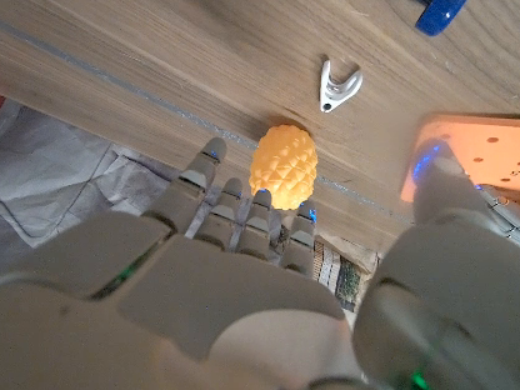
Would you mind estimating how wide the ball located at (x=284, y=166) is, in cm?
The ball located at (x=284, y=166): about 8 cm.
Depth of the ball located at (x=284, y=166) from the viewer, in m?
About 0.31 m from the camera.
